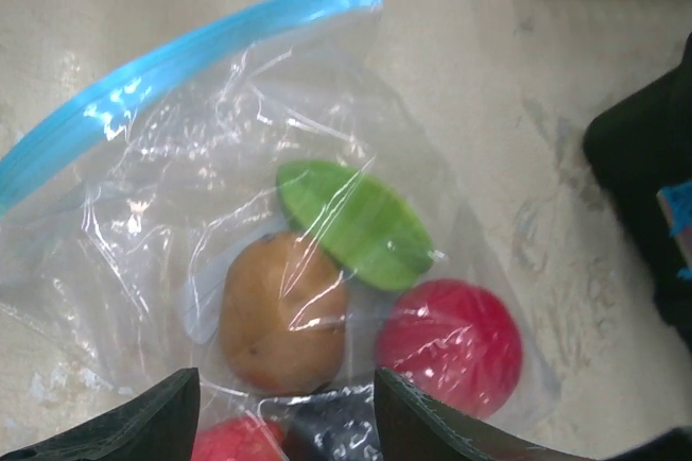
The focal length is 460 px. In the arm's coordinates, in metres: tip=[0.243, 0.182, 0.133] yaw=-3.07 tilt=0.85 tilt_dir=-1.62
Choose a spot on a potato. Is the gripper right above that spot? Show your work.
Potato: pixel (283, 310)
Going straight down, the gripper lands at: (264, 353)
Offset right in the picture ≈ 0.009 m
Offset up in the picture ≈ 0.020 m
Picture right, in the arm's axes = (cos(yaw), sin(yaw)) = (cos(-3.07), sin(-3.07)) = (-0.997, -0.072)
Picture up, in the arm's axes = (-sin(yaw), cos(yaw)) = (0.072, -0.997)
Move = offset right · picture right + offset up · picture up = 0.009 · (-0.997, -0.072) + 0.020 · (0.072, -0.997) = (-0.008, -0.021) m
Target = tip + move = (0.243, 0.182) + (-0.008, -0.021) = (0.235, 0.161) m
Distance to move = √((-0.008)² + (-0.021)²) = 0.022 m
Lined up (within 0.02 m)? 0.022 ≥ 0.02, so no
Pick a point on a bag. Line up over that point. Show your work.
Bag: pixel (221, 225)
Going straight down, the gripper lands at: (264, 353)
Offset right in the picture ≈ -0.021 m
Offset up in the picture ≈ 0.071 m
Picture right, in the arm's axes = (cos(yaw), sin(yaw)) = (cos(-3.07), sin(-3.07)) = (-0.997, -0.072)
Picture up, in the arm's axes = (-sin(yaw), cos(yaw)) = (0.072, -0.997)
Move = offset right · picture right + offset up · picture up = -0.021 · (-0.997, -0.072) + 0.071 · (0.072, -0.997) = (0.026, -0.069) m
Target = tip + move = (0.243, 0.182) + (0.026, -0.069) = (0.269, 0.113) m
Distance to move = √(0.026² + (-0.069)²) = 0.074 m
Lined up already (within 0.02 m)? 0.074 ≥ 0.02, so no
